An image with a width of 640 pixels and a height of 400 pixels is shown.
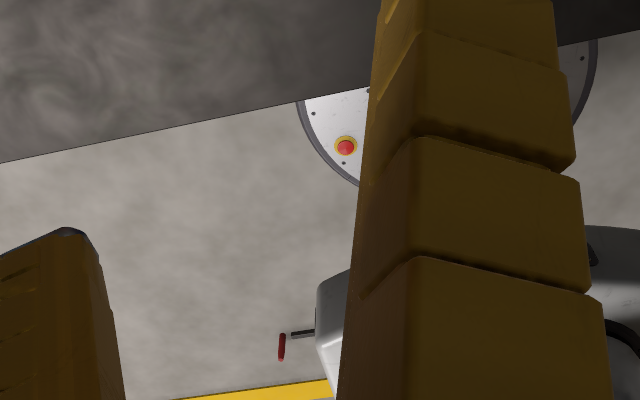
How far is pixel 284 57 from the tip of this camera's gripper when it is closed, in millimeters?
343

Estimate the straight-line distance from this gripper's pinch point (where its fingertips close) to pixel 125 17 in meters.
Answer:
0.37

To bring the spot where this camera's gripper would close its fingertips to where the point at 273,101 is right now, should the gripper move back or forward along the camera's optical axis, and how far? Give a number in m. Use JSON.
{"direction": "forward", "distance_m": 0.347}

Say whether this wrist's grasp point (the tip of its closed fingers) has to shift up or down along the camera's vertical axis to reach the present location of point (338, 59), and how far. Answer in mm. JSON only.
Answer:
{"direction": "up", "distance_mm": 111}

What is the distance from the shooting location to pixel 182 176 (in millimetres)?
1546

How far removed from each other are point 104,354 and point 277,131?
4.476ft

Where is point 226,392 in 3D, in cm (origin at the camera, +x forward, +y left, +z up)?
(210.4, 33.4, -68.8)

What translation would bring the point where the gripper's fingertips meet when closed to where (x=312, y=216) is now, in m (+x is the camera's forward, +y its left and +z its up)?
(1.482, 0.022, -0.046)

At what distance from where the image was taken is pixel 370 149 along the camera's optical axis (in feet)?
0.23

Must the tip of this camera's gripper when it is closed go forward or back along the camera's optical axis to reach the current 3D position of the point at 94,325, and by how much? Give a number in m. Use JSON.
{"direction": "back", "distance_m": 0.026}

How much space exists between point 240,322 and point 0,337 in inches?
71.65

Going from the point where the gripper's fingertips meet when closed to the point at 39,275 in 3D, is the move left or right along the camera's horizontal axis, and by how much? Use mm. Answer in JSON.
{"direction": "left", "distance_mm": 63}

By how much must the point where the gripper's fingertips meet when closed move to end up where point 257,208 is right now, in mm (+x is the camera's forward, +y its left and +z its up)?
(1467, 172, -24)

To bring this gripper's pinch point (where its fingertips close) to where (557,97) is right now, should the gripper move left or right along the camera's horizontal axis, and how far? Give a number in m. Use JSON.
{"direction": "right", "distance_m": 0.023}

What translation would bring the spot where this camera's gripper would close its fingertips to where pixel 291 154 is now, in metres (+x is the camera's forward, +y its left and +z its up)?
(1.360, 0.074, 0.116)

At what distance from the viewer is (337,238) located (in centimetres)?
167.0

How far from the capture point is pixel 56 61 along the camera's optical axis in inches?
18.44

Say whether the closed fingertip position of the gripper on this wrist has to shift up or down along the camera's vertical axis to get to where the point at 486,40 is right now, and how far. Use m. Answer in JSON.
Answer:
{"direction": "up", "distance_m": 0.017}

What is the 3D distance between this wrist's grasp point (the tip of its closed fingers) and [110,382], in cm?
6.2

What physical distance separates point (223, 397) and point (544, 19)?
7.235 ft
